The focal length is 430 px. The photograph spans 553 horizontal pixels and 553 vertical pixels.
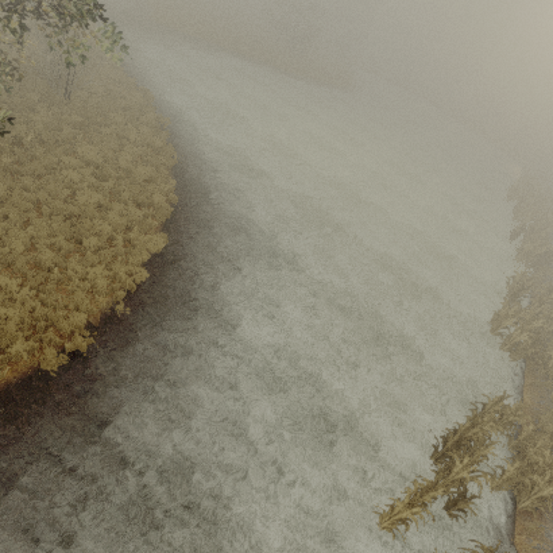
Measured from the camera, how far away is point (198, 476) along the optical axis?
29.8 ft

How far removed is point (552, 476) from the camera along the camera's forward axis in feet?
38.9

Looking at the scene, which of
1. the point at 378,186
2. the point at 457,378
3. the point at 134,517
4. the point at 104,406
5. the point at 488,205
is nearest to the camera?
the point at 134,517

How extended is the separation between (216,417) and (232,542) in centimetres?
269

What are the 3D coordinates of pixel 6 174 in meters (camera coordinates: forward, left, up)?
(13.12, 8.80, 3.31)

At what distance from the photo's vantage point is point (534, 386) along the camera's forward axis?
17305mm

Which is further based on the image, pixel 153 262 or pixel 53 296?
pixel 153 262

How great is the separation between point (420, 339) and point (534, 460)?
5.48 m

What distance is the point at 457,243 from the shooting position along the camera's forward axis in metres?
26.9

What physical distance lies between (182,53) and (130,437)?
1287 inches

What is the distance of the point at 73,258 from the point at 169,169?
771 centimetres

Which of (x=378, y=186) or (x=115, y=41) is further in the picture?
(x=378, y=186)

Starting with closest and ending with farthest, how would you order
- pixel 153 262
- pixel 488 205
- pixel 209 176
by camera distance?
pixel 153 262 → pixel 209 176 → pixel 488 205

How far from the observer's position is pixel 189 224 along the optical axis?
51.8 ft

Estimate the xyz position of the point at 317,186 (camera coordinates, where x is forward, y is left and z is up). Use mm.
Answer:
(24402, -2174, 5008)

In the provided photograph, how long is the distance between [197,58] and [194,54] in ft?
2.96

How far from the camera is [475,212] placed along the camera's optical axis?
109 ft

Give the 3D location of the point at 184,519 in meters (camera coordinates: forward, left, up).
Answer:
(8.31, 1.83, -4.75)

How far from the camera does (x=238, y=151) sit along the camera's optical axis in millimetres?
23249

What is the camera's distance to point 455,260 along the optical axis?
24632mm

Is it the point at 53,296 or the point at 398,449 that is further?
the point at 398,449
